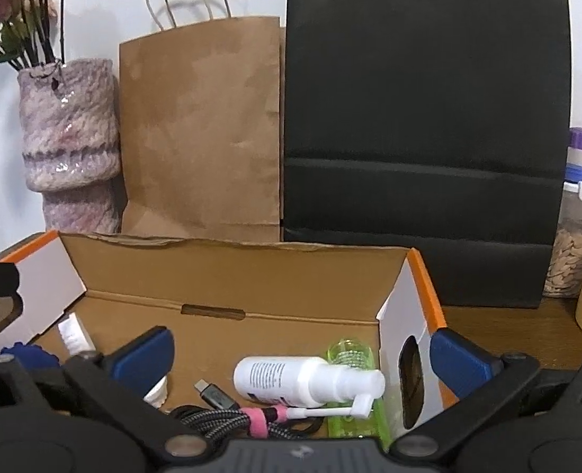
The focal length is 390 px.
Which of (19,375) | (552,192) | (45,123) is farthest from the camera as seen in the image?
(45,123)

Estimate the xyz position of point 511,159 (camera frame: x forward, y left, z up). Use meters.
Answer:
(0.290, -0.185, 0.066)

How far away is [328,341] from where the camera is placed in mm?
295

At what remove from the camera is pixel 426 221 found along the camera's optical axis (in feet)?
1.071

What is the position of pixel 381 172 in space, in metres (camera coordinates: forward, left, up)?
(0.322, -0.076, 0.053)

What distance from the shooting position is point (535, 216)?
11.76 inches

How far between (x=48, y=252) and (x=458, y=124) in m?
0.380

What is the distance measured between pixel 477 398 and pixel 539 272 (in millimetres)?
311

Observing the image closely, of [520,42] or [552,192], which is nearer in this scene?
[520,42]

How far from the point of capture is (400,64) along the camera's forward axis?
0.955 feet

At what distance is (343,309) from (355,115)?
16.0cm

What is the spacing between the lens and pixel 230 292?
328 millimetres

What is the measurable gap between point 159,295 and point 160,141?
0.173 metres

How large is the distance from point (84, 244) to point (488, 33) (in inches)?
15.88

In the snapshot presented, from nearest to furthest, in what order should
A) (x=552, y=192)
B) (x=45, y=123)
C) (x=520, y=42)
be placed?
(x=520, y=42), (x=552, y=192), (x=45, y=123)

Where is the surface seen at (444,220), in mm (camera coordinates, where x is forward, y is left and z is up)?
(322, -132, 14)

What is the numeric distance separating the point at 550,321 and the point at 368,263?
18.9 centimetres

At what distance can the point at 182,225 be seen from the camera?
0.422 metres

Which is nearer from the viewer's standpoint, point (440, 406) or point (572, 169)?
point (440, 406)

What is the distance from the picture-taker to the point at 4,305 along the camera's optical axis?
10.14 inches

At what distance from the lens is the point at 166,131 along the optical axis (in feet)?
1.321

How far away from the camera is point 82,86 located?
0.372 meters

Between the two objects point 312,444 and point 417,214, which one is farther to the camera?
point 417,214
